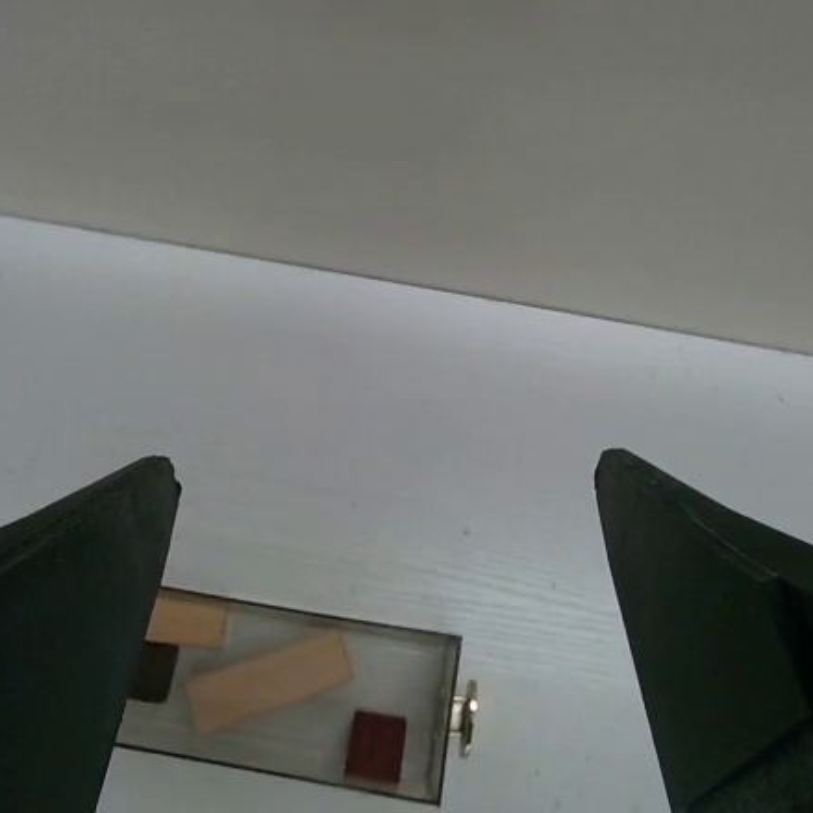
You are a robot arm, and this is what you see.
<question>Tell me: left or right, which way does the tan bar at (x=306, y=669) have to move in this photo to be in line with the gripper?
Options: left | right</question>
<answer>right</answer>
<question>Would a 4 cm advance of the gripper push its fingertips past the spot where they're even with the tan bar at (x=306, y=669)?
Options: No | Yes</question>
<answer>No</answer>
<question>In the camera image, which side of the dark reddish-brown cube at (x=376, y=734) is the gripper on: left or right?
Options: left | right</question>
<answer>right</answer>
